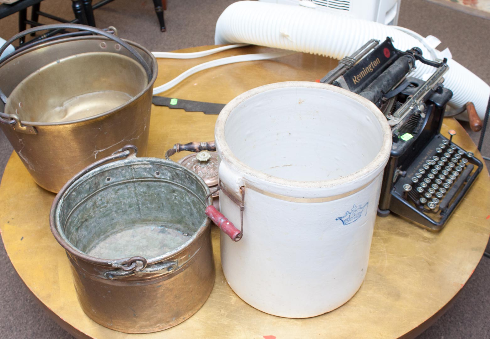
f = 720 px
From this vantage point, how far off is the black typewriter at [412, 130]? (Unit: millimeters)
Somewhere near 1629 millimeters.
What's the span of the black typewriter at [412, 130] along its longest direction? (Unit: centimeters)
It measures roughly 43.6 centimeters.
